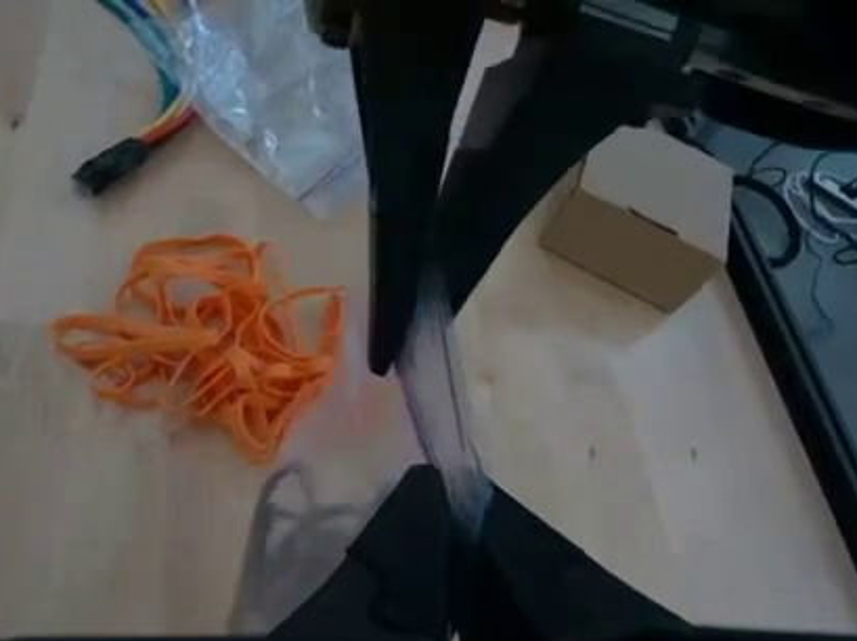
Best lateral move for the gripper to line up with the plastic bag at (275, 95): left.
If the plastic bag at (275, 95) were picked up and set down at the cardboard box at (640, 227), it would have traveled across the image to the right.
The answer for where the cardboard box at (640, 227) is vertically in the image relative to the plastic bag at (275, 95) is down.
